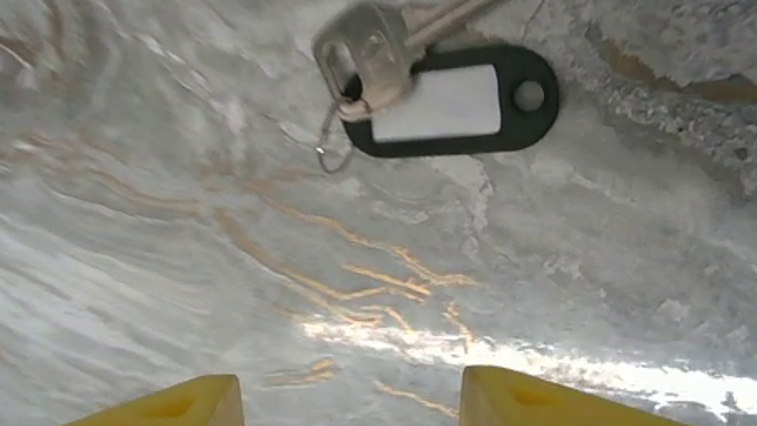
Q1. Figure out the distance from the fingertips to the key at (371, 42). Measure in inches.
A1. 3.2

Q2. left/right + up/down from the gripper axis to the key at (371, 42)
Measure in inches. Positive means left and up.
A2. -0.2, 1.3

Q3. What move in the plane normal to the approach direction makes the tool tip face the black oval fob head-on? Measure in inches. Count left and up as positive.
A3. -0.9, 0.8

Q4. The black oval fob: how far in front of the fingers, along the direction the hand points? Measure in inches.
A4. 2.4

